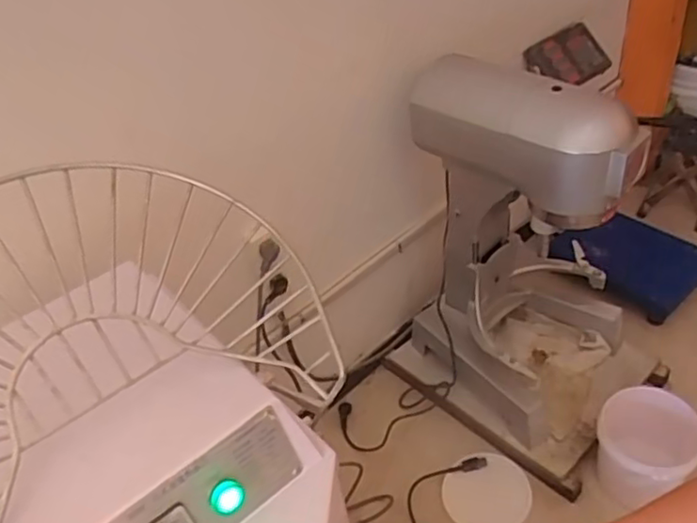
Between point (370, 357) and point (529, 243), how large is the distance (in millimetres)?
452

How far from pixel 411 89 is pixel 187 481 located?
2.299ft

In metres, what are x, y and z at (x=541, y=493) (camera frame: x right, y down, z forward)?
(0.376, 0.452, 1.220)

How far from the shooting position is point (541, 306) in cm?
134.7

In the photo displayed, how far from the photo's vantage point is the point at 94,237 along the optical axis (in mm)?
624

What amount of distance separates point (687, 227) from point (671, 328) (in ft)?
1.016

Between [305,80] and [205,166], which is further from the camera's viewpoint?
[205,166]

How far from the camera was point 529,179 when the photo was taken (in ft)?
3.131

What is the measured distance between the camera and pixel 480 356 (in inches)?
50.05

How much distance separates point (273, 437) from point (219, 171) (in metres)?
0.692

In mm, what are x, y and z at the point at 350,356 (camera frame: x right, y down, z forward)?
(5, 215, 1455)

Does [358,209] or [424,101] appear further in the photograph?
[358,209]

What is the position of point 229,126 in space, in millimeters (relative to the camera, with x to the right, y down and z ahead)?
(-209, -237, 1136)

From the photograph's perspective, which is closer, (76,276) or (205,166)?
(76,276)

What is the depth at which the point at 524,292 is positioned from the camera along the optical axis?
1.332 meters

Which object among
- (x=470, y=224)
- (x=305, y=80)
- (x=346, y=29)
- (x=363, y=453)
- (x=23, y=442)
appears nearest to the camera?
(x=23, y=442)

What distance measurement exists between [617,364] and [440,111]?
2.248 feet

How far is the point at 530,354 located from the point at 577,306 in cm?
14.2

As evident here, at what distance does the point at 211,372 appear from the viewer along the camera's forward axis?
627 millimetres

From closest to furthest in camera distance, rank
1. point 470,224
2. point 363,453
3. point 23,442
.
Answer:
point 23,442 → point 470,224 → point 363,453

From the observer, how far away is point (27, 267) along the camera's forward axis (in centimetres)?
60.4

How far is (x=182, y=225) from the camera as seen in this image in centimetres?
64.6

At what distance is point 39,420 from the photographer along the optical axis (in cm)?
58.8
